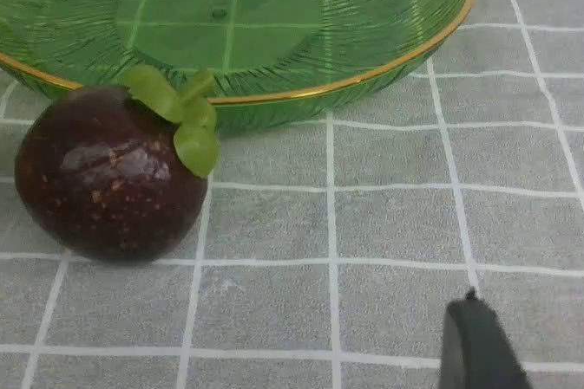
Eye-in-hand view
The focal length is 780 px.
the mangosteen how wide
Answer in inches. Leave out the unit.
2.6
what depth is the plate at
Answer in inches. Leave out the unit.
16.3
